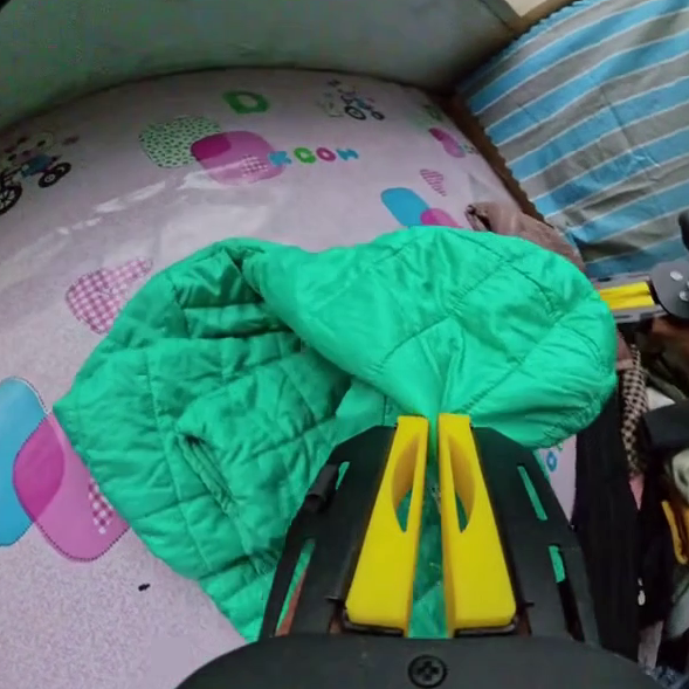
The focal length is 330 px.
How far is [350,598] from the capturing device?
5.5 cm

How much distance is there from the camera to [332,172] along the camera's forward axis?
0.47 metres

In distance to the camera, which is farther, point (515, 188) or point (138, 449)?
point (515, 188)

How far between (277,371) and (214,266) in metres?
0.10

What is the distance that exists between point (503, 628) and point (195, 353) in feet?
0.79

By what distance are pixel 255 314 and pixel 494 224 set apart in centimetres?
50.1

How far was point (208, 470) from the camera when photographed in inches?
7.87

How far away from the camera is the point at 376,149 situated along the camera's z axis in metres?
0.56

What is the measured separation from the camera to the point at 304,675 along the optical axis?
3.6 cm

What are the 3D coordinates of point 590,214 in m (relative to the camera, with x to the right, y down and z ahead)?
(0.609, -0.384, 0.685)

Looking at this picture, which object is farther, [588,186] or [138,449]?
[588,186]

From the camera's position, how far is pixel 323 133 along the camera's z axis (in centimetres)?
50.9

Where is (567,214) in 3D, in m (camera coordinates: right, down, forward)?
(0.568, -0.387, 0.731)

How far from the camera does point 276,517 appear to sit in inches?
7.68

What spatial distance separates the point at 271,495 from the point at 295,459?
30 mm

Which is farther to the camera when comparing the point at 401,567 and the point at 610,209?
the point at 610,209

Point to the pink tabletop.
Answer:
(27, 600)

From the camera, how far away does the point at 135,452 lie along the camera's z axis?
18.2 cm
